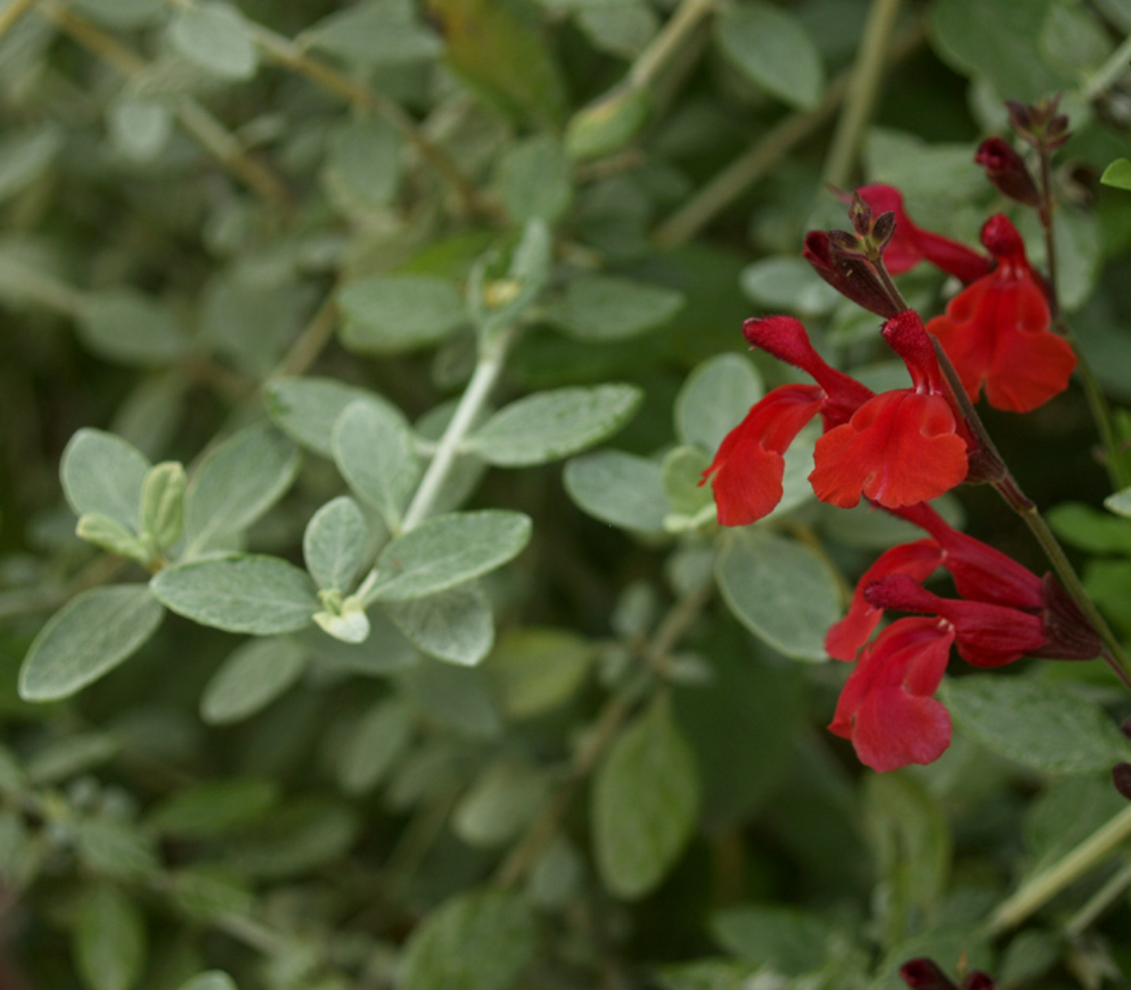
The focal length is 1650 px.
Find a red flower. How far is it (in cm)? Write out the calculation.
Location: (776, 423)
Endpoints: (725, 525), (812, 345)
Apparent size = √((812 − 725)² + (525 − 345)²) = 200 px
True size ≈ 2.1 cm
Depth = focal length × true size / apparent size = 1650 × 2.1 / 200 = 17.3 cm
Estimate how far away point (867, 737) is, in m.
0.168
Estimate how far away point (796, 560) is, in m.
0.212
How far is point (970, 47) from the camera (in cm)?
24.3
